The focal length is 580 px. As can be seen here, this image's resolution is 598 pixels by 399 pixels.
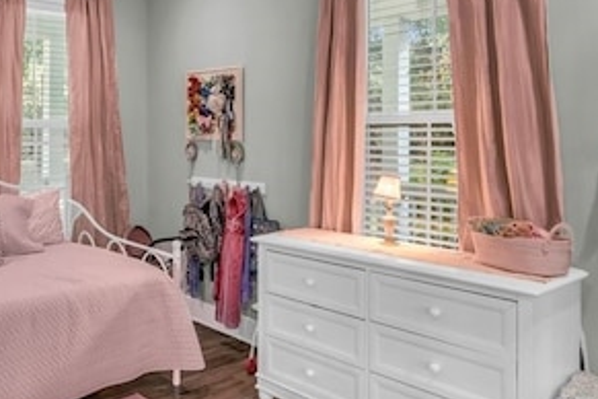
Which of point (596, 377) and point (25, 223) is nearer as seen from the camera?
point (596, 377)

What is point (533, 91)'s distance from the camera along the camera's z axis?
2.66 metres

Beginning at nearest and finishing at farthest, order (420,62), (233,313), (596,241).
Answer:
(596,241), (420,62), (233,313)

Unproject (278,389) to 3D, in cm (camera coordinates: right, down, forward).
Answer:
(-14, 97, 319)

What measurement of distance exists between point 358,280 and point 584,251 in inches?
35.6

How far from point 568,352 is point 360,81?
1.56 meters

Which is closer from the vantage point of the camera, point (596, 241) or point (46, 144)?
point (596, 241)

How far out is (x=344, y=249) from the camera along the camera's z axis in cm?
287

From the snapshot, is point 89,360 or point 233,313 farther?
point 233,313

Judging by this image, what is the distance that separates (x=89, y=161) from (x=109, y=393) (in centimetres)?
176

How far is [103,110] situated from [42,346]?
219 cm

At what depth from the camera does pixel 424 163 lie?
3176 millimetres

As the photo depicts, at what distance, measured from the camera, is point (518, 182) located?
8.88ft

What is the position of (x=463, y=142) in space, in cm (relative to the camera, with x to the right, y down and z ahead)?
(74, -28, 289)

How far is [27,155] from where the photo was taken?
3.97 metres

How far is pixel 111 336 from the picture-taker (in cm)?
291

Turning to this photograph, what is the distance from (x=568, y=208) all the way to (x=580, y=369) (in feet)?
2.13

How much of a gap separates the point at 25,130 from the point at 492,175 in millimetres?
3086

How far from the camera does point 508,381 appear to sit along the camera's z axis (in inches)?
95.6

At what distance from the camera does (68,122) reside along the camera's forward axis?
4.12 metres

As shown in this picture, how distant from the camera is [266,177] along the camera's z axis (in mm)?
3860

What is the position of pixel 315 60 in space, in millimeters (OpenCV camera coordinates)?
(81, -838, 3463)

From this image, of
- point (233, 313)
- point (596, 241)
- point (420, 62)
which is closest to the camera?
point (596, 241)
